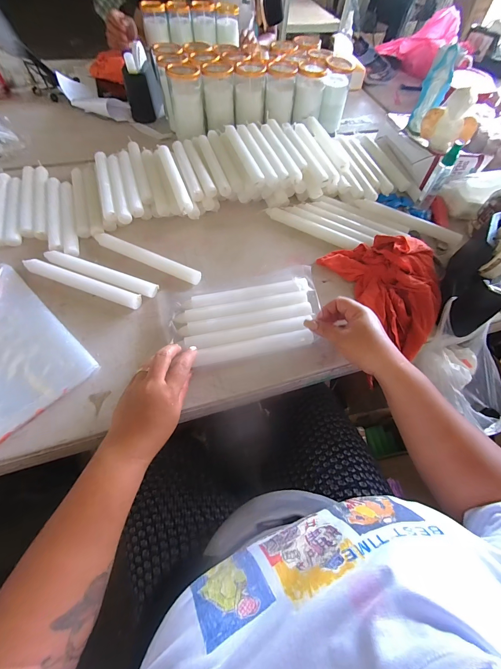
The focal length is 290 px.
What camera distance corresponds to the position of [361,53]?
3.199 feet

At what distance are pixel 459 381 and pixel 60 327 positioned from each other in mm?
609

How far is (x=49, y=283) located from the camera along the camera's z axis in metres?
0.469

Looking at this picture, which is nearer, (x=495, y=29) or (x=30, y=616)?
(x=30, y=616)

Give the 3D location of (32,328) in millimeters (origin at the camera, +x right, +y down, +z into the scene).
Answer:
(-311, -9, 424)

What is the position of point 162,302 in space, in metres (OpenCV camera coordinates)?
(-0.138, -0.052, 0.456)

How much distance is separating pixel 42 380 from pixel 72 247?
9.35 inches

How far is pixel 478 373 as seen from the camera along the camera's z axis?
468mm

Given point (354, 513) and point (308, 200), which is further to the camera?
point (308, 200)

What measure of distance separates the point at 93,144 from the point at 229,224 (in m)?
0.446

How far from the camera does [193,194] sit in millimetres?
513

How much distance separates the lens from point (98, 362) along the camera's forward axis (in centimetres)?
40.6

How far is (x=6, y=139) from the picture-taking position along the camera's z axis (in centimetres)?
64.7

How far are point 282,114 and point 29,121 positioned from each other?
2.083 feet

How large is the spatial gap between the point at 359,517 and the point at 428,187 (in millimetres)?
598

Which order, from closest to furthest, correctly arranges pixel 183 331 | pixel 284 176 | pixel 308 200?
pixel 183 331 → pixel 284 176 → pixel 308 200

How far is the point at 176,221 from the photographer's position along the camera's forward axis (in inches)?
21.59

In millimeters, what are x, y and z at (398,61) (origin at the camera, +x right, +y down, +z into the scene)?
(550, -1009, 989)

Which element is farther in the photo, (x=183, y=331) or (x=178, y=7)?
(x=178, y=7)

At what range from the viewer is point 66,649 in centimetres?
25.7

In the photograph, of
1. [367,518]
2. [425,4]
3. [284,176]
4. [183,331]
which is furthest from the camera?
[425,4]

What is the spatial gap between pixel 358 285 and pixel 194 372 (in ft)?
0.959

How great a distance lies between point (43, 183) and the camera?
1.896 feet
